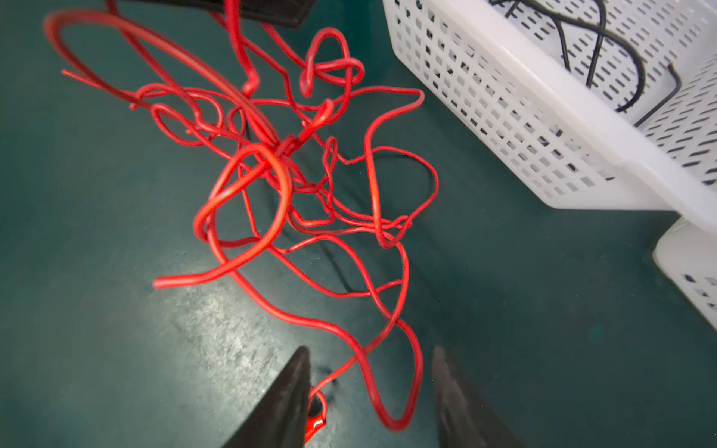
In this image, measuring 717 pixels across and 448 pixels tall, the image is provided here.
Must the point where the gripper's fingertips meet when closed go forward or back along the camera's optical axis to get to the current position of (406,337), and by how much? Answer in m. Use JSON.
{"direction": "forward", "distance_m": 0.080}

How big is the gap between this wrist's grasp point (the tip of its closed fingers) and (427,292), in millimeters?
98

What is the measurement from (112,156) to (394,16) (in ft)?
0.789

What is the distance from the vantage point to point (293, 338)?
0.564 ft

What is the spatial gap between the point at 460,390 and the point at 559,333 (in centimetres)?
16.0

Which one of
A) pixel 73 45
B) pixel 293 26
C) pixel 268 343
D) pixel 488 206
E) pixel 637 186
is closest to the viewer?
pixel 293 26

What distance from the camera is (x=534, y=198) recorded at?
0.666 feet

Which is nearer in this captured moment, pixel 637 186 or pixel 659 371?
pixel 637 186

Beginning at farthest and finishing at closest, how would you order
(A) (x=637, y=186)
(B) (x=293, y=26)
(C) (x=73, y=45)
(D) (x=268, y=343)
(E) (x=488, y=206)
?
(C) (x=73, y=45), (E) (x=488, y=206), (D) (x=268, y=343), (A) (x=637, y=186), (B) (x=293, y=26)

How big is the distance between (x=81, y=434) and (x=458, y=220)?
27.9cm

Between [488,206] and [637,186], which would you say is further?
[488,206]

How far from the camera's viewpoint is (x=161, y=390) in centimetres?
16.2

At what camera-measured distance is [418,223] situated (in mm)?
195

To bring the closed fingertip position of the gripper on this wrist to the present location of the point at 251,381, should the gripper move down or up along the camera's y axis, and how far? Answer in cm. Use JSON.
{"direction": "down", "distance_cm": 5.1}

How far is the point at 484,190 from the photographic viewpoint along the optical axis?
0.203m

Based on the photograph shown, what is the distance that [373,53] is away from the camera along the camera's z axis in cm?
23.2

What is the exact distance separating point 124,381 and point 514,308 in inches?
10.49

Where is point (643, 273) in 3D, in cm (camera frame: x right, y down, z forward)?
(20.7, 4.1, 19.1)

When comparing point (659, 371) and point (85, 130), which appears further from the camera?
point (85, 130)

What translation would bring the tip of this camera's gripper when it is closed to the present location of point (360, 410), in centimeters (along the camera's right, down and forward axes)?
(-0.6, 6.8, 6.8)

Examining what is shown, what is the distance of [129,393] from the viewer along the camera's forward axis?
0.161m

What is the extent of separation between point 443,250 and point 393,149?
3.37 inches

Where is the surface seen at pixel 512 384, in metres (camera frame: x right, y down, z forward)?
(0.095, 0.106, 0.169)

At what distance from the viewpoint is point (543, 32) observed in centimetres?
24.2

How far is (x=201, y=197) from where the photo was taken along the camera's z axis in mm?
194

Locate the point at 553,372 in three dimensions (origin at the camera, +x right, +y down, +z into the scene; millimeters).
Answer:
(125, 100, 172)

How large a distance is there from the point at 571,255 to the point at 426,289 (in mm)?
115
